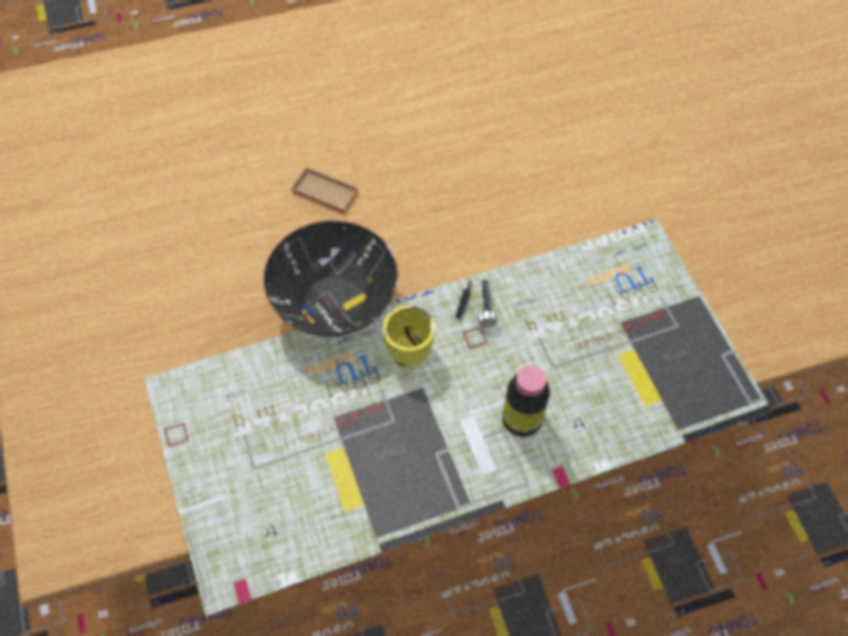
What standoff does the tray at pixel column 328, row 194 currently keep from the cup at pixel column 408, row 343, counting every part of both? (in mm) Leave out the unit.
191

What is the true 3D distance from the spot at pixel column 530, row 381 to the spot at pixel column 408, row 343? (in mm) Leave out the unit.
188

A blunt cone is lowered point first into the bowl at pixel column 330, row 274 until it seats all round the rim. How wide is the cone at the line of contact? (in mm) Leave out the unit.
153

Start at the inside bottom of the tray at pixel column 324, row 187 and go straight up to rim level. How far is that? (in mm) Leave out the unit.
8

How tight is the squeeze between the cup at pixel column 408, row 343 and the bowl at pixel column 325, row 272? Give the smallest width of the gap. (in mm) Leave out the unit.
7

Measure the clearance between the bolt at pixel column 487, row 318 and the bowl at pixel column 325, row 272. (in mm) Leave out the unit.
106

